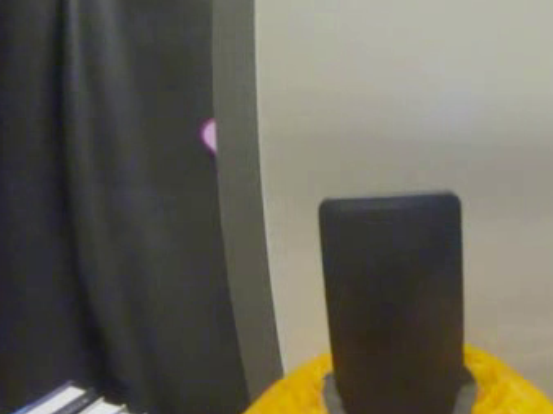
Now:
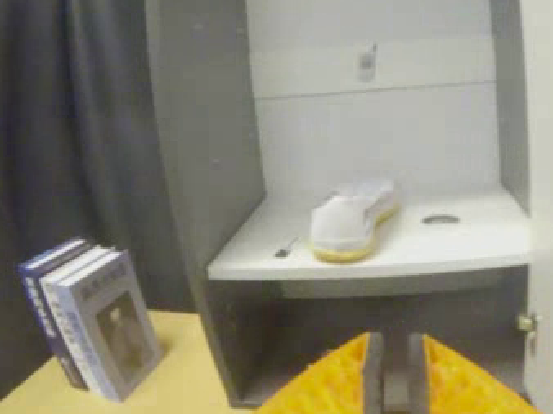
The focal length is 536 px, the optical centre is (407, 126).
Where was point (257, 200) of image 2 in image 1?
hidden
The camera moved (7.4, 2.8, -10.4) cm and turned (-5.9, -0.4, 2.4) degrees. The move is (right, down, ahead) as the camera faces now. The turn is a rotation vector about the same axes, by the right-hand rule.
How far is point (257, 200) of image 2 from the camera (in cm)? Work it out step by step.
In image 1: hidden, so can't triangulate
Estimated depth ≈ 25.8 cm
